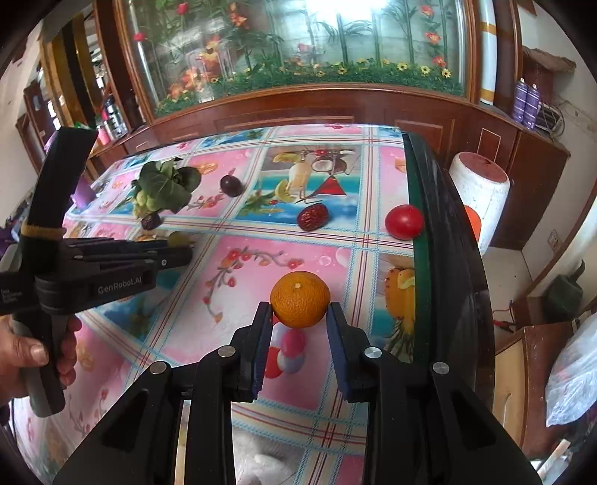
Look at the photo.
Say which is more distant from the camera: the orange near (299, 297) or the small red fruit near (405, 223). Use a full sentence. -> Comparing the orange near (299, 297) with the small red fruit near (405, 223), the object at greater depth is the small red fruit.
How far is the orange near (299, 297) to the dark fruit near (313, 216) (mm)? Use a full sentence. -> In the real scene, the orange near (299, 297) and the dark fruit near (313, 216) are separated by 95 millimetres, point to point.
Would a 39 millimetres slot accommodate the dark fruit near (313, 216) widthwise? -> yep
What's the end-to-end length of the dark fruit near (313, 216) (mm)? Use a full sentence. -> Measured along its longest side, the dark fruit near (313, 216) is about 29 millimetres.
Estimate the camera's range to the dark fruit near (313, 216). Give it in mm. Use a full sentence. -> The camera depth at the dark fruit near (313, 216) is 196 millimetres.
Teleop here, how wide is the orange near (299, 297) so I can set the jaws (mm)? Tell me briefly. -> The orange near (299, 297) has a width of 33 millimetres.
